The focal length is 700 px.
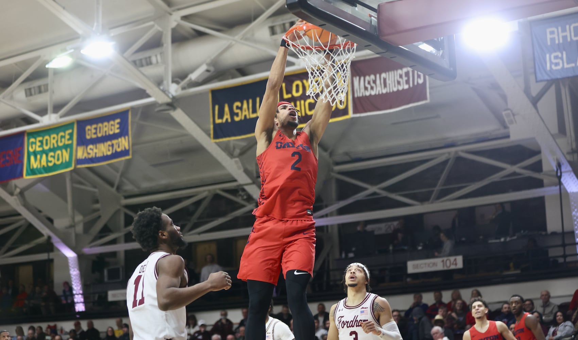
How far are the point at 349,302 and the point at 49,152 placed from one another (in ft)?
32.6

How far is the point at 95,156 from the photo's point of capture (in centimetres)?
1470

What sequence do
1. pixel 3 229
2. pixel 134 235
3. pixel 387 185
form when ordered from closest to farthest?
pixel 134 235 → pixel 387 185 → pixel 3 229

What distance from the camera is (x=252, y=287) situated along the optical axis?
193 inches

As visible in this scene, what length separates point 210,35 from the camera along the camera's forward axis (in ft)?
48.9

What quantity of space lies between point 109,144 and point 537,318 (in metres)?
9.11

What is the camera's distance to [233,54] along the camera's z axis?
14.7m

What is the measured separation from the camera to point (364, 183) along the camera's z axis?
62.8ft

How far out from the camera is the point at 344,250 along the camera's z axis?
1958 cm

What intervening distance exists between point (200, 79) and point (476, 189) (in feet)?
26.9

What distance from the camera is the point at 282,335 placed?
8.30 metres

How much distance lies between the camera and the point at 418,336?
1296cm

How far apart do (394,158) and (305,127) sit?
13695 millimetres

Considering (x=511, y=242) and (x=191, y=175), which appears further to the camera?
(x=191, y=175)

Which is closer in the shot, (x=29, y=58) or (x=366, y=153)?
(x=29, y=58)

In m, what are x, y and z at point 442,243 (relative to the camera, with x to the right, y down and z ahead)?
(3.86, 1.86, 17.53)

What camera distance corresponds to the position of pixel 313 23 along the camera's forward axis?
4859 millimetres

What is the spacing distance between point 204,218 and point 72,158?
7117 millimetres

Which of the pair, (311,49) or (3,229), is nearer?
(311,49)

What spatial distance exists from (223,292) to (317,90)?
13.8 m

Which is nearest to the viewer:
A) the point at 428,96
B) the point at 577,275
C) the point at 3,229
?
the point at 428,96

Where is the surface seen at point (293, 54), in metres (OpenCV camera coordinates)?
(0.10, -2.43, 14.66)

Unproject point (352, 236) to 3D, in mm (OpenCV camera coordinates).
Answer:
(1786, 1872, 19578)
